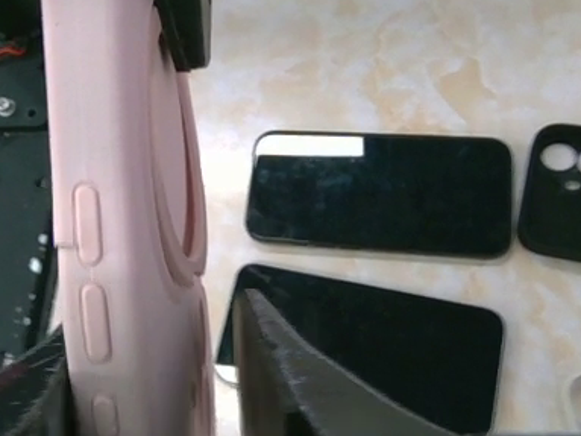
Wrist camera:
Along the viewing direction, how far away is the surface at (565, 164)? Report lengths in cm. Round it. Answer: 39 centimetres
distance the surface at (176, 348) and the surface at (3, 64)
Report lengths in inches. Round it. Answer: 16 inches
